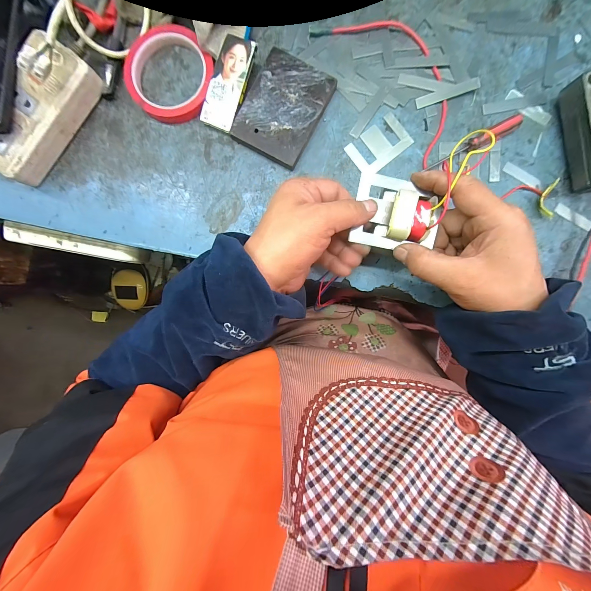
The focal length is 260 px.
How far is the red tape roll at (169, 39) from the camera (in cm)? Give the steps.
Opposite edges: (168, 23), (168, 123)
Actual size ≈ 11.1 cm
Size in the image = 123 - 23 = 100 px
Depth = focal length * actual size / size in the image = 260 * 11.1 / 100 = 28.9 cm
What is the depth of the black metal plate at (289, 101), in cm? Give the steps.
Opposite edges: (308, 63), (259, 153)
Actual size ≈ 11.3 cm
Size in the image = sqrt((308 - 259)^2 + (153 - 63)^2) = 102 px
Depth = focal length * actual size / size in the image = 260 * 11.3 / 102 = 28.8 cm
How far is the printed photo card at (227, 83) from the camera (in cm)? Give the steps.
Opposite edges: (242, 38), (214, 128)
Actual size ≈ 10.1 cm
Size in the image = sqrt((242 - 214)^2 + (128 - 38)^2) = 94 px
Depth = focal length * actual size / size in the image = 260 * 10.1 / 94 = 27.9 cm
